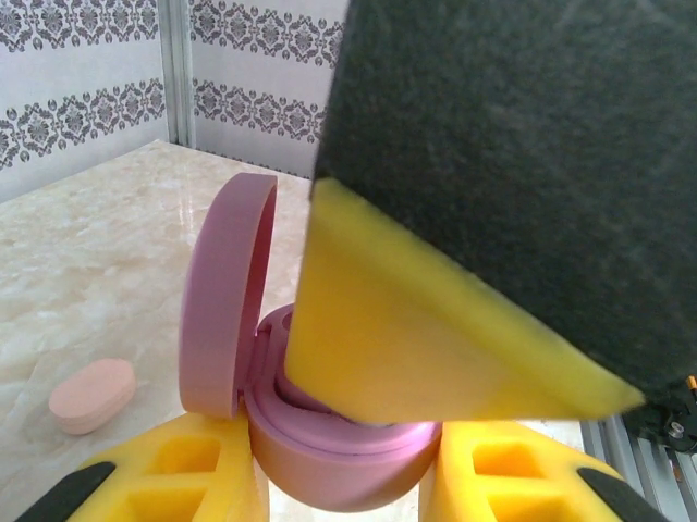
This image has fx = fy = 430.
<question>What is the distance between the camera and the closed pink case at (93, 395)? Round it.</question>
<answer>31 cm</answer>
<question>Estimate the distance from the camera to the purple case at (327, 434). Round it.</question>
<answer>7 cm</answer>
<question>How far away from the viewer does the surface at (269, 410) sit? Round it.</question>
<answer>7 cm</answer>
